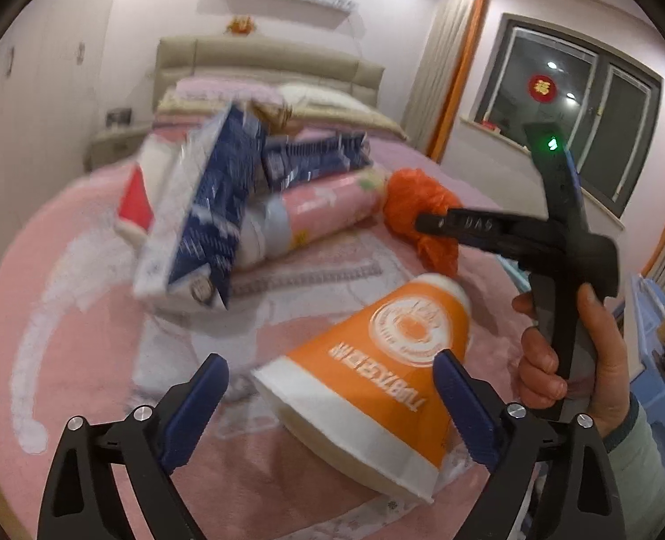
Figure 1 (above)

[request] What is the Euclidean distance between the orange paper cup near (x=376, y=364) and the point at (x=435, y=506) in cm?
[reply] 10.2
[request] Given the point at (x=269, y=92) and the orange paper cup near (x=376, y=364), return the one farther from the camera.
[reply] point at (x=269, y=92)
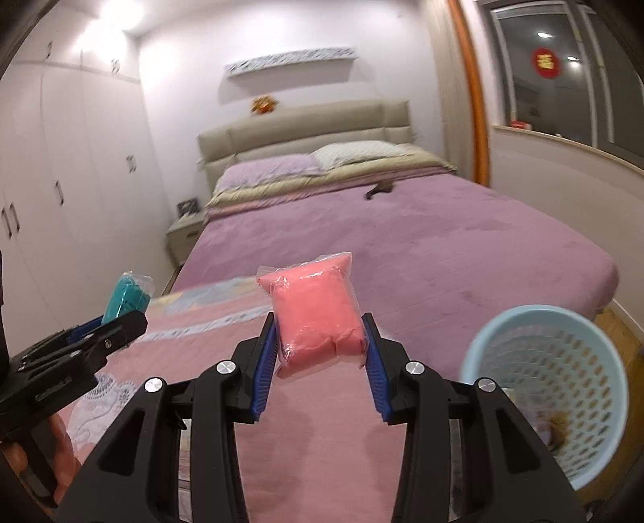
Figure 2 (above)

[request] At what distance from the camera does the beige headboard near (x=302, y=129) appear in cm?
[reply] 185.0
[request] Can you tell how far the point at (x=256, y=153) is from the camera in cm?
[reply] 183.5
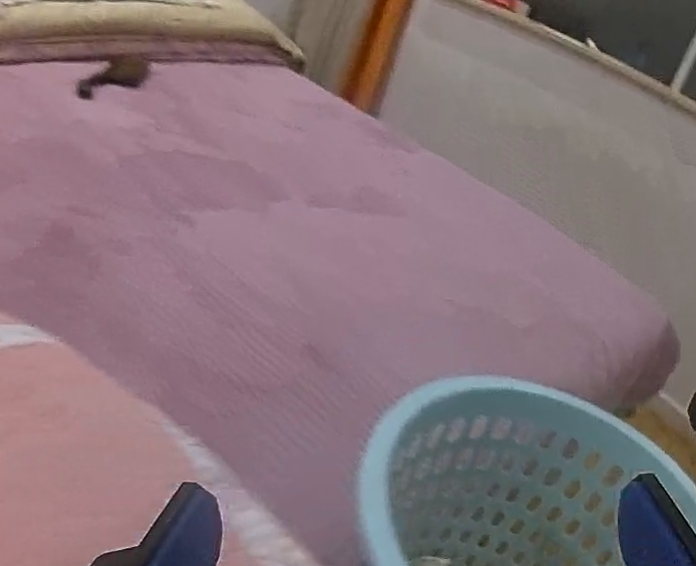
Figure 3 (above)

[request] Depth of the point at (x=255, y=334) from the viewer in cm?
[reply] 68.4
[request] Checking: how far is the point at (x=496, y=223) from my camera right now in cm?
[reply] 123.8
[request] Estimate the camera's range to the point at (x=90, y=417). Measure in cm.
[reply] 26.7
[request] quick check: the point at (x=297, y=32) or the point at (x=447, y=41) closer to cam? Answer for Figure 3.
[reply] point at (x=447, y=41)
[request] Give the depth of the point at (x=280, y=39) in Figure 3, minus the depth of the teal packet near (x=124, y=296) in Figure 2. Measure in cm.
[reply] 168.4
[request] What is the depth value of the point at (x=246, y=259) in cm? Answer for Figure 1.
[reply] 18.0
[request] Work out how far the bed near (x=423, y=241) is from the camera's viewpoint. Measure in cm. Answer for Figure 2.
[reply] 80.0
